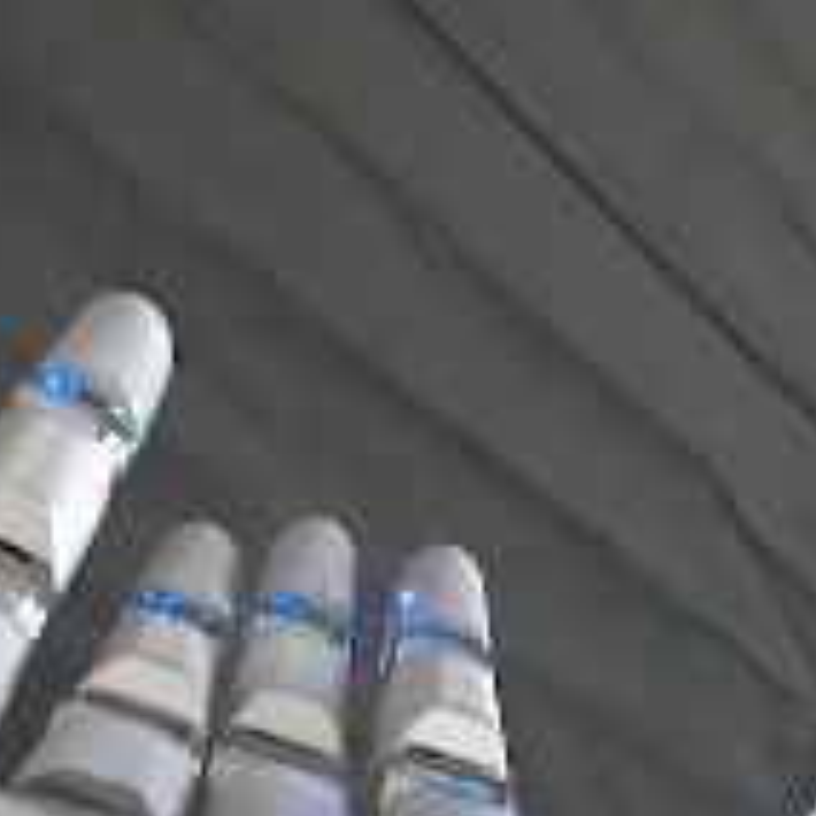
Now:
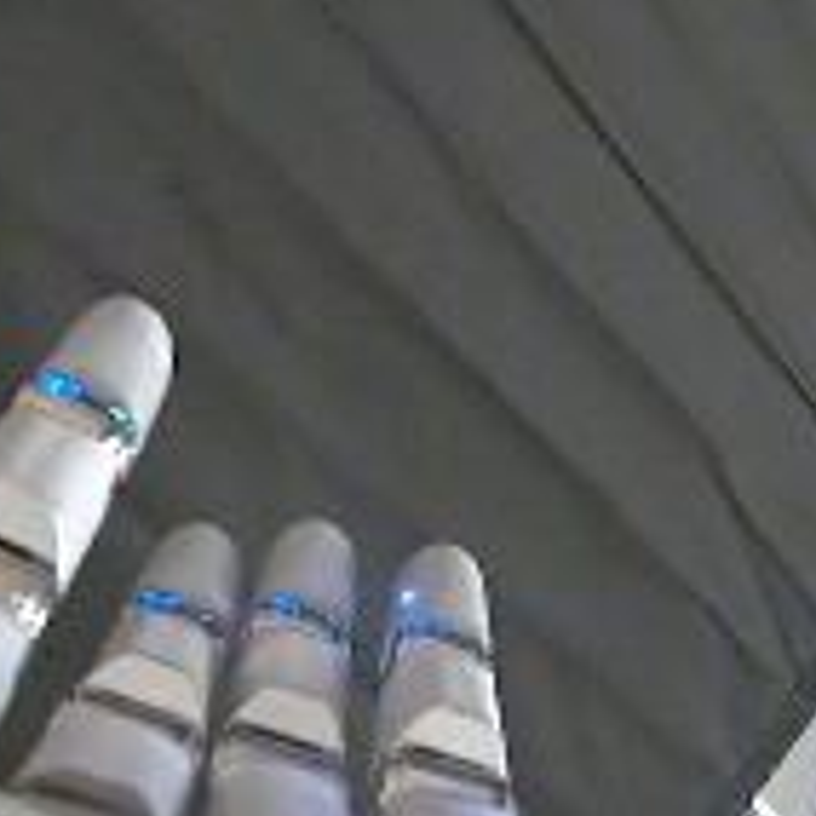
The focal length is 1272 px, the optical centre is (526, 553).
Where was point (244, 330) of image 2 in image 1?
[213, 425]
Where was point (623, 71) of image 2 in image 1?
[580, 99]
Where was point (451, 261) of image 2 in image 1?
[421, 321]
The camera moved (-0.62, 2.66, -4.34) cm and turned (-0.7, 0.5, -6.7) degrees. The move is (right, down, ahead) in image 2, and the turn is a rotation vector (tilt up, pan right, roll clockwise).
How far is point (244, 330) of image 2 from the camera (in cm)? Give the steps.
Match in image 1: (213, 425)
Lens distortion: small, but non-square pixels can throw off triangulation
Estimated depth ≈ 76.9 cm
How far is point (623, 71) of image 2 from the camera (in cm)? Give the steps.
Match in image 1: (580, 99)
Lens distortion: small, but non-square pixels can throw off triangulation
Estimated depth ≈ 85.6 cm
